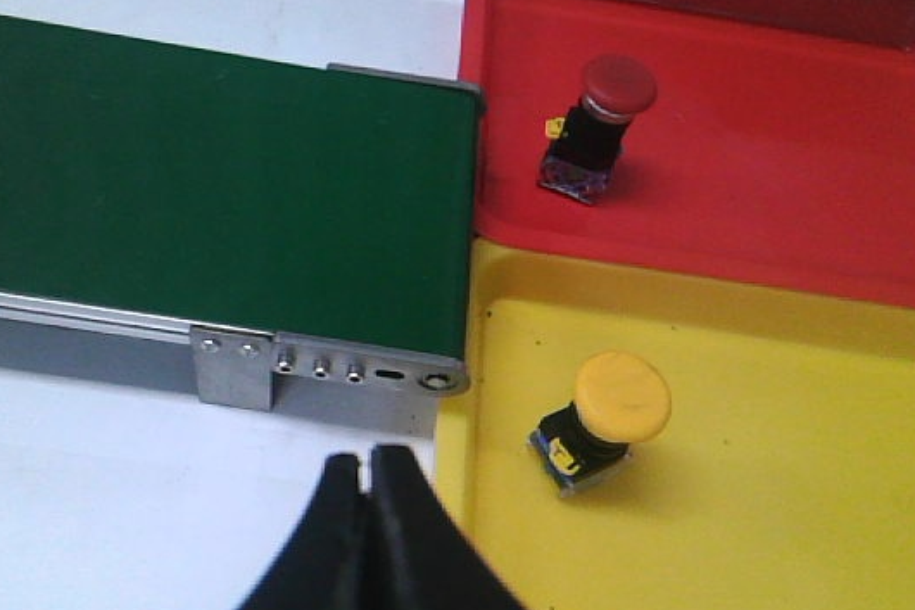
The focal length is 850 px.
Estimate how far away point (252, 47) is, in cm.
51.6
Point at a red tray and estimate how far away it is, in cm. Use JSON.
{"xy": [769, 170], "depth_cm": 49.3}
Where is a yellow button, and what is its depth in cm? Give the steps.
Pixel: (622, 398)
Endpoints: (575, 397), (670, 397)
Span in pixels = 670 - 575 = 95 px
Actual span: about 3.6 cm
Distance = focal length * actual span / span in pixels = 850 * 3.6 / 95 = 32.2 cm
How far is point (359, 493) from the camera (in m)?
0.10
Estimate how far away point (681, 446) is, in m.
0.40
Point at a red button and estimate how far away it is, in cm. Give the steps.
Pixel: (618, 83)
Endpoints: (583, 80), (657, 89)
Span in pixels = sqrt((657 - 583)^2 + (89 - 80)^2) = 75 px
Actual span: about 3.6 cm
Distance = focal length * actual span / span in pixels = 850 * 3.6 / 75 = 40.8 cm
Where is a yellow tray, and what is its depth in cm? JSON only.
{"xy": [738, 576], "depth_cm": 36.7}
